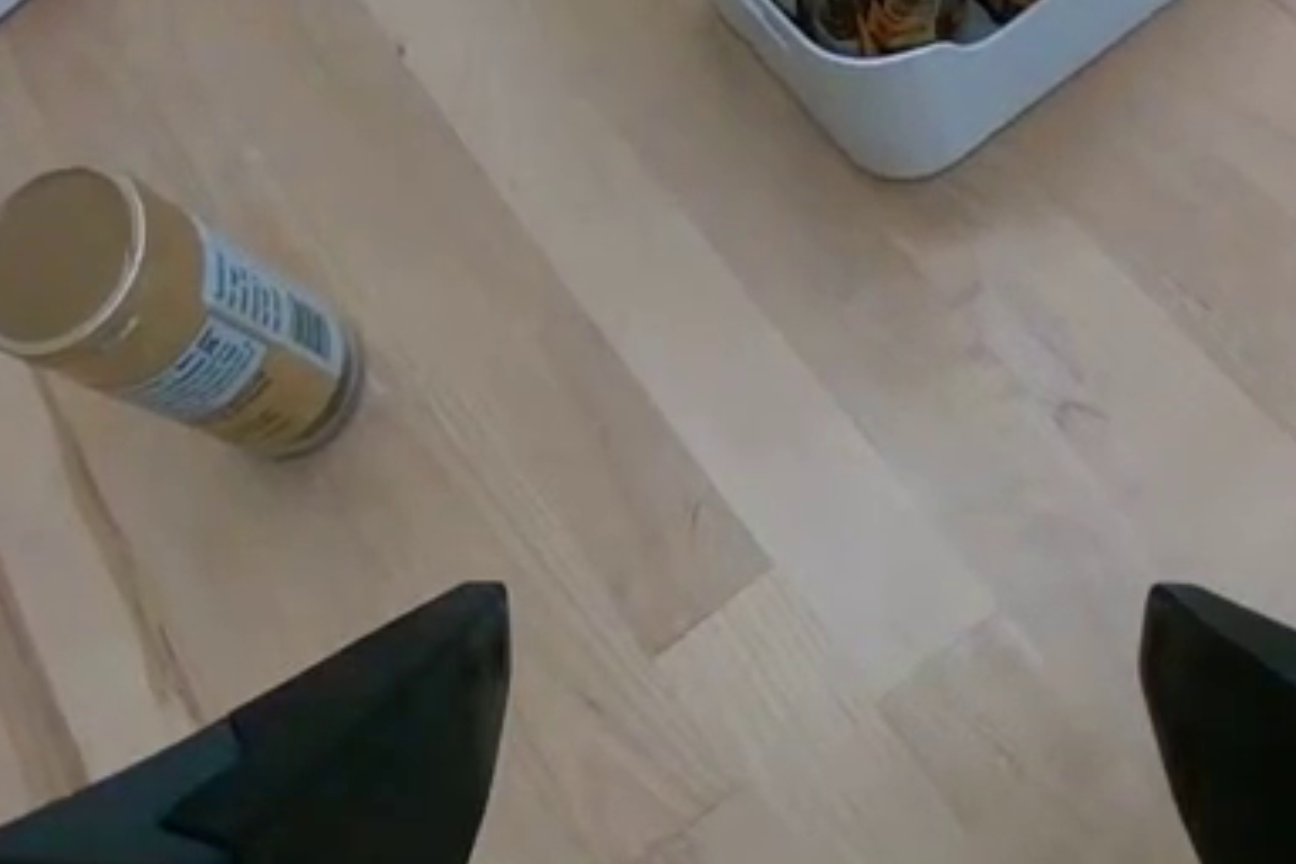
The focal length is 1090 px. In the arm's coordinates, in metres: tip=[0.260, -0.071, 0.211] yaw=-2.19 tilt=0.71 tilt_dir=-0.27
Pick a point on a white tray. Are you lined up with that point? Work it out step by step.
White tray: at (916, 106)
Going straight down, the gripper lands at: (982, 724)
Gap right in the picture ≈ -0.003 m
Gap up in the picture ≈ 0.170 m
Picture right, in the arm's axes = (cos(yaw), sin(yaw)) = (cos(-2.19), sin(-2.19)) = (-0.580, -0.814)
Picture up, in the arm's axes = (-sin(yaw), cos(yaw)) = (0.814, -0.580)
Move = gap right × picture right + gap up × picture up = -0.003 × (-0.580, -0.814) + 0.170 × (0.814, -0.580) = (0.140, -0.096) m
New position = tip + move = (0.260, -0.071) + (0.140, -0.096) = (0.400, -0.167) m
Length of the move = √(0.140² + (-0.096)²) = 0.170 m
Lined up (within 0.02 m)? 0.170 ≥ 0.02, so no
